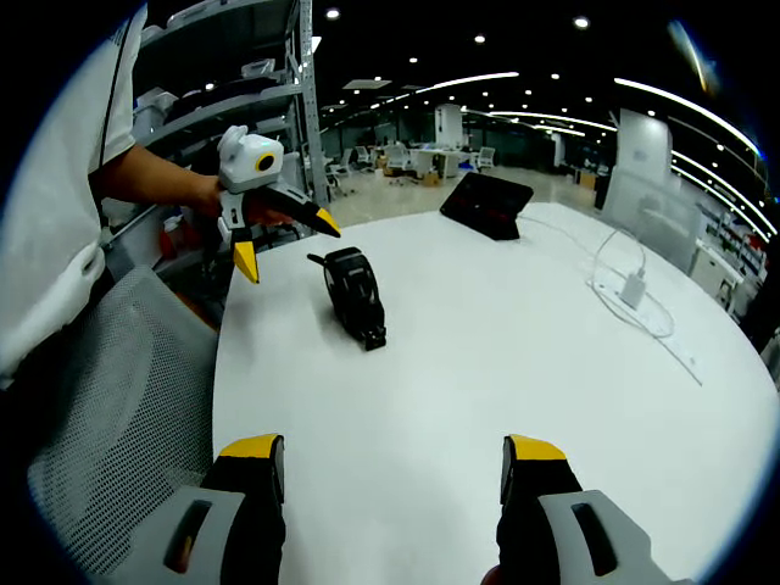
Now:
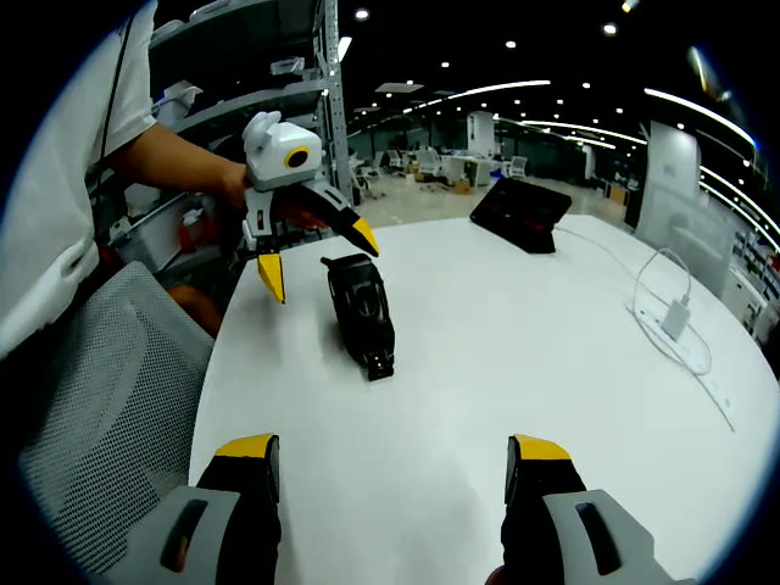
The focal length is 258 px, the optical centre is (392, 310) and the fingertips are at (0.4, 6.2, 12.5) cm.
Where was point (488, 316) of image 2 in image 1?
[461, 295]
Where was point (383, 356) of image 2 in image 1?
[376, 330]
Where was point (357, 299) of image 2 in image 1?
[353, 283]
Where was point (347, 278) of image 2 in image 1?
[343, 267]
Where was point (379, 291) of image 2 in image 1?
[370, 277]
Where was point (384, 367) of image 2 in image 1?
[378, 338]
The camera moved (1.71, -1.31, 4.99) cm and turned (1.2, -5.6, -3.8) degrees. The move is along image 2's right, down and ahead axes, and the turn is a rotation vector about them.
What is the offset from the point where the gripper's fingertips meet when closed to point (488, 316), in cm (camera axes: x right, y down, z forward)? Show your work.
In image 1: (461, 295)
Lens distortion: too large to triangulate
Estimated depth ~ 28.7 cm
Right of the camera ~ 11.2 cm
Down from the camera ~ 0.7 cm
Offset = (right, down, depth) - fingertips = (11.2, 0.7, 28.7) - (0.4, 6.2, 12.5) = (10.8, -5.5, 16.2) cm
Would closing now pinch that exact spot? no
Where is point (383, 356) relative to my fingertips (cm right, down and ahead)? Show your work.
In image 1: (376, 330)
Lens distortion: small
Without the rotation = (376, 330) rotated by (-1.2, 5.6, 3.8) degrees = (400, 335)
Parallax in y = 335 - 356 = -21 px
Pixels from centre = 335 - 310 = 25 px
Depth = (focal length * move down - pixels from centre * move ahead) / parallax = (258 * (-1.31) - 25 * 4.99) / (-21) = (-337.98 - 124.75) / (-21) = -462.73 / (-21) = 22.0 cm
Right of the camera = (x - centre x) * depth / focal length = (383 - 392) * 22.0 / 258 = -0.8 cm
Down from the camera = (y - centre y) * depth / focal length = (356 - 310) * 22.0 / 258 = 3.9 cm
Offset = (right, down, depth) - fingertips = (-0.8, 3.9, 22.0) - (0.4, 6.2, 12.5) = (-1.2, -2.3, 9.5) cm
Would closing now pinch that exact spot? no
